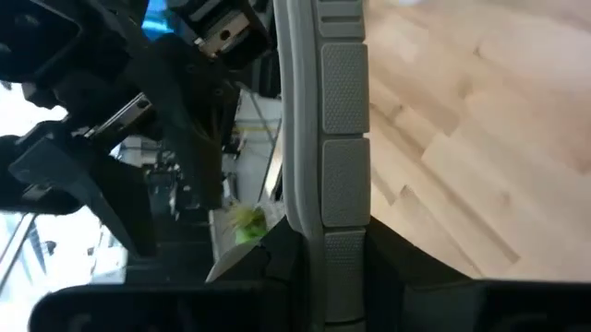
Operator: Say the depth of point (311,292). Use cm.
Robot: approximately 8.5 centimeters
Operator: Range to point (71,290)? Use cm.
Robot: approximately 3.5 centimeters
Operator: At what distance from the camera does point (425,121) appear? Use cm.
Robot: approximately 38.8 centimeters
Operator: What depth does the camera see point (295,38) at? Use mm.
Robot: approximately 81 millimeters
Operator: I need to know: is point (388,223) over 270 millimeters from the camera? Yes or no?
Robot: yes
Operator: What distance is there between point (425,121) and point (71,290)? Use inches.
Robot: approximately 16.1 inches
